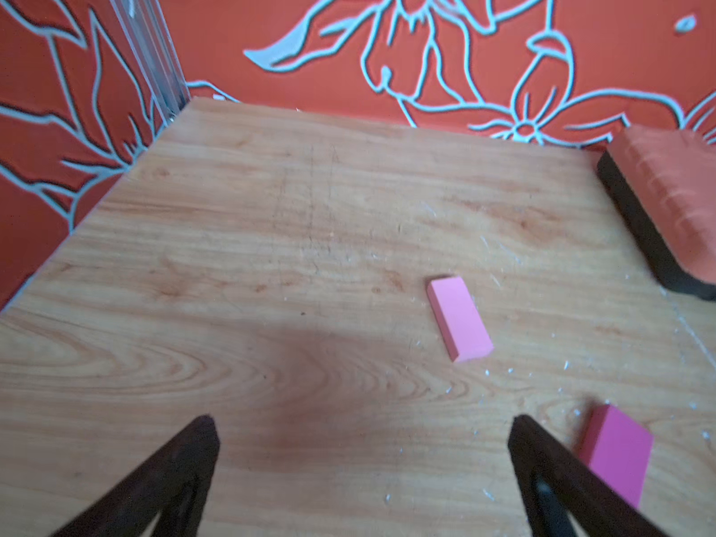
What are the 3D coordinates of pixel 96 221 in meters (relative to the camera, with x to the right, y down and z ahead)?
(-0.237, -0.040, 0.274)

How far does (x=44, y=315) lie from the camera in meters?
0.220

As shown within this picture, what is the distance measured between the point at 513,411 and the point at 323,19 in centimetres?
40.8

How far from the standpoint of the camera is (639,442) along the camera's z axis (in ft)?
0.619

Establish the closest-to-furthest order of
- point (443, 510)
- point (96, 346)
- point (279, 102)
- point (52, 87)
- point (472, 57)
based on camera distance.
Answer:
point (443, 510), point (96, 346), point (52, 87), point (472, 57), point (279, 102)

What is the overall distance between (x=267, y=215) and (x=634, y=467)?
31.9 centimetres

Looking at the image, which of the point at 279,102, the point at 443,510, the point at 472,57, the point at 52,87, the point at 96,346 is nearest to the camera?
the point at 443,510

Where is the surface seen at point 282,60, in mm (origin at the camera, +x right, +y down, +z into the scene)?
(-94, -242, 369)

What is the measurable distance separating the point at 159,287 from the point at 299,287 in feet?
0.357

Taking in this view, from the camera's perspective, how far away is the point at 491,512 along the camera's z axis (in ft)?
0.578

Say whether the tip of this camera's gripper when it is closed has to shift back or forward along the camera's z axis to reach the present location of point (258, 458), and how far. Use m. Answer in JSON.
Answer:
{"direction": "forward", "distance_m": 0.085}

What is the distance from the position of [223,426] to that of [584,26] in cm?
50.0

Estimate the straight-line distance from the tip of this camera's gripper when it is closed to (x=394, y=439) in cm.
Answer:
11.2

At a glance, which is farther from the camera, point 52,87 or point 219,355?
point 52,87

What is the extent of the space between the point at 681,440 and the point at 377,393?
0.208 meters

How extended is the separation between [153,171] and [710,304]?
0.553 metres

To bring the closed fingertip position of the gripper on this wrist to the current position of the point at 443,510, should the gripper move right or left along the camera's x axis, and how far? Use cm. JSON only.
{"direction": "right", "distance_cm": 4.7}

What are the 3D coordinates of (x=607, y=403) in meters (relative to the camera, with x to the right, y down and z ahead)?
(0.168, 0.085, 0.202)

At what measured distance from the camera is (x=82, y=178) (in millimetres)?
314

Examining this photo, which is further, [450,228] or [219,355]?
[450,228]

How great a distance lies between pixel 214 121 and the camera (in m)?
0.379

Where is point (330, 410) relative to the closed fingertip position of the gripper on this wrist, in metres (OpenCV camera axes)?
(-0.019, 0.039, 0.102)

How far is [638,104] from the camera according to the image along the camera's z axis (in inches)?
15.00

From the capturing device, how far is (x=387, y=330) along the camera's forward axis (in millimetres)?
233

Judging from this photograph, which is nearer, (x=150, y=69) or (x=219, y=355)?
(x=219, y=355)

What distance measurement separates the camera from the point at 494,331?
0.788ft

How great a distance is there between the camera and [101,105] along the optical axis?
32.1 cm
